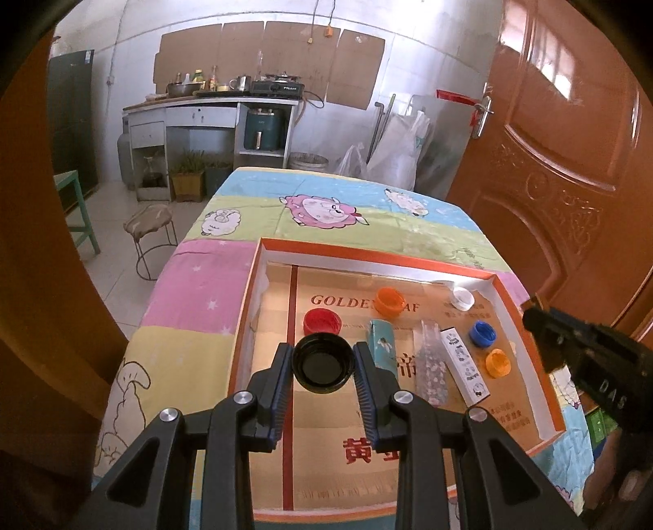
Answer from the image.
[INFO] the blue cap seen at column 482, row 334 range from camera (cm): 23
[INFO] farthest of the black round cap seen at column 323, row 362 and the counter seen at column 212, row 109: counter
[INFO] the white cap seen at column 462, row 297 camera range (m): 0.26
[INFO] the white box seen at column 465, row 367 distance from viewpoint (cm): 19
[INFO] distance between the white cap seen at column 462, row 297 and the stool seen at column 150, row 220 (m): 1.16
